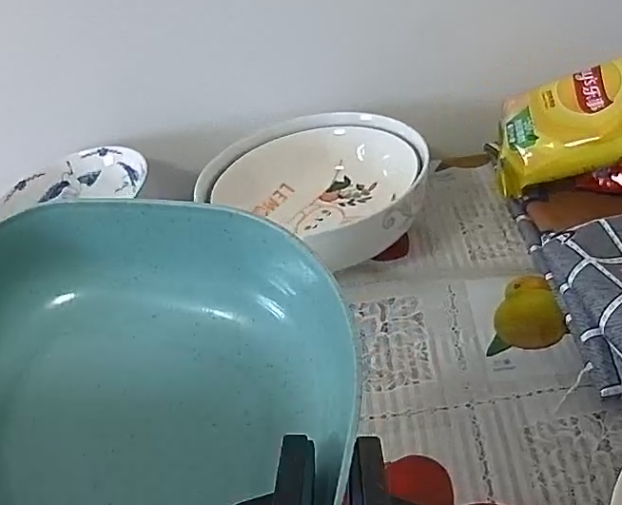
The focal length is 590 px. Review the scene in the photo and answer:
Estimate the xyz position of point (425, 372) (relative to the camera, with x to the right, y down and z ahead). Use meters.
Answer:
(0.076, 0.079, 0.378)

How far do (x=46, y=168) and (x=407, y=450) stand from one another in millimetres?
453

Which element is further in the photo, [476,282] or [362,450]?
[476,282]

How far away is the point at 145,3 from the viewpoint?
50.4cm

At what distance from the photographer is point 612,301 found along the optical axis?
0.323 m

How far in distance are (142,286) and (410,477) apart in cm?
21.9

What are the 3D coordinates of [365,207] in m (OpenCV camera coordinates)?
(0.047, -0.039, 0.508)

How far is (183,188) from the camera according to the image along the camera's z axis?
620mm

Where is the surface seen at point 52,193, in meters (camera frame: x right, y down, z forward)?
(-0.267, -0.065, 0.567)

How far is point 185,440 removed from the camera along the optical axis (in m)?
0.145

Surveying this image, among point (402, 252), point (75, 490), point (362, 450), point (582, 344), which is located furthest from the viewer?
point (402, 252)

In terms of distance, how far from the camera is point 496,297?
412 millimetres

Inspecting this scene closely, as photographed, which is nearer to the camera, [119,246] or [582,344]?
[119,246]

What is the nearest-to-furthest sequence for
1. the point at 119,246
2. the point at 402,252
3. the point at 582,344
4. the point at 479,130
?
1. the point at 119,246
2. the point at 582,344
3. the point at 402,252
4. the point at 479,130

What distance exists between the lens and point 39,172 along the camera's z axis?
22.02 inches

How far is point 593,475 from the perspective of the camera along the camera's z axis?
0.961 ft

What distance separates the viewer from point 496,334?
15.37 inches

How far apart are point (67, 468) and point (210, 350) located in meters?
0.054

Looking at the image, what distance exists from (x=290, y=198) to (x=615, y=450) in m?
0.357

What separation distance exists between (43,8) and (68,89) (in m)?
0.091

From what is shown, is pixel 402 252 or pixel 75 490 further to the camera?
pixel 402 252

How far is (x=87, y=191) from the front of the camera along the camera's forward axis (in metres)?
0.574

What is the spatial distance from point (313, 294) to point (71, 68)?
0.500 meters
